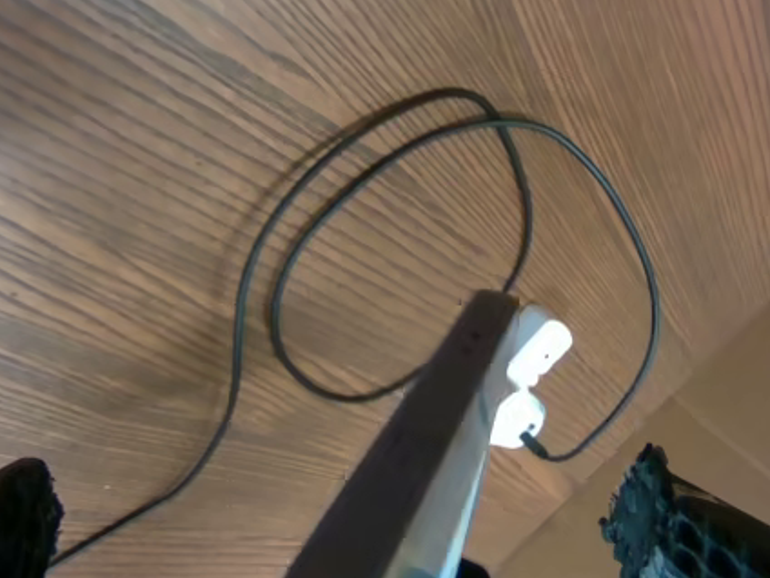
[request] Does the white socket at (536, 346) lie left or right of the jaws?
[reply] Pretty sure it's right.
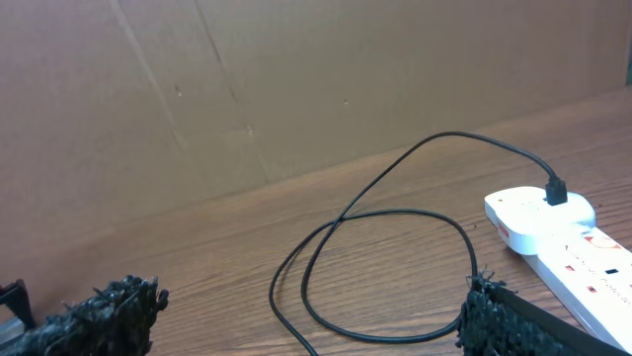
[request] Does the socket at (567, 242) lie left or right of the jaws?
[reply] Pretty sure it's right.
